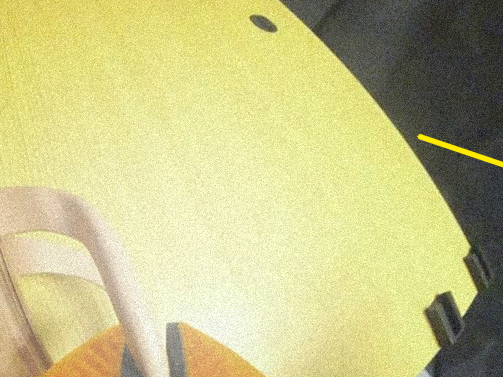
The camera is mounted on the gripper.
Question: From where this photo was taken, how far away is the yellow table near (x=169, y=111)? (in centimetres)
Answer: Maybe 34.6 cm.

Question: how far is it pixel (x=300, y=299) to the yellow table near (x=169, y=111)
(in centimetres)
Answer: The distance is about 23.5 cm.

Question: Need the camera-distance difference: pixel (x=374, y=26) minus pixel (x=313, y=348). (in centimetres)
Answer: It's 45.7 cm deeper.

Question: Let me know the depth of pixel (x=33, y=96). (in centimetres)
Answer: Maybe 27.3 cm.

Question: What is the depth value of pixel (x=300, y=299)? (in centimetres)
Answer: About 30.8 cm from the camera.

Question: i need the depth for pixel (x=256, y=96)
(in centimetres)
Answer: Roughly 42.7 cm from the viewpoint.

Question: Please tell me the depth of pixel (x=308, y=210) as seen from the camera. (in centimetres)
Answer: Approximately 36.8 cm.

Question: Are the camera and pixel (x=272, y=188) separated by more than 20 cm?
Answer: yes

